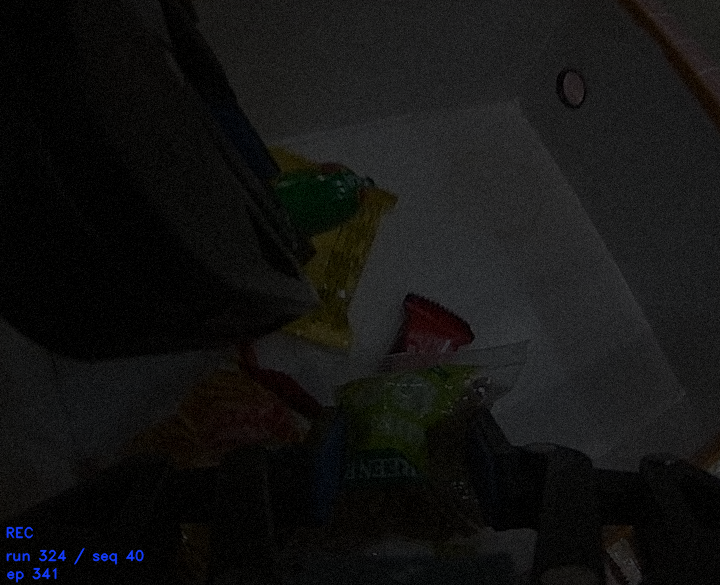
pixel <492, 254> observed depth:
27.3cm
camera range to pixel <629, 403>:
25.2cm
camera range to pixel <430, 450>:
12.7cm
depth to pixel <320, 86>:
24.9cm
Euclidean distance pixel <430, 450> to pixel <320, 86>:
18.4cm
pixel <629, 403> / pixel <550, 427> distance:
4.9cm
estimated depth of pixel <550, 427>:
24.0cm
